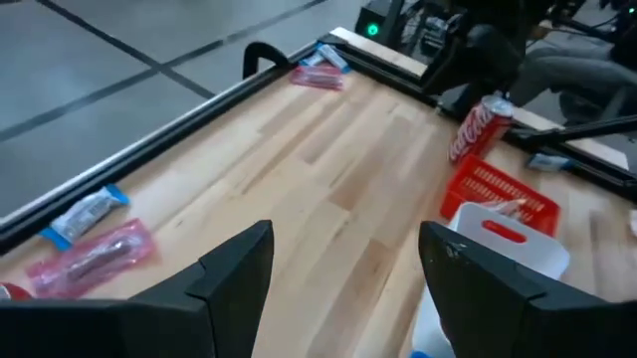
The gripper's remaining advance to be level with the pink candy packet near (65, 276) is 0.177 meters.
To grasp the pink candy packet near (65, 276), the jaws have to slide left.
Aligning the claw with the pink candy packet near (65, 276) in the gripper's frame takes 0.273 meters left and 0.148 meters down.
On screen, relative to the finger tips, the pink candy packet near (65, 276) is lower.
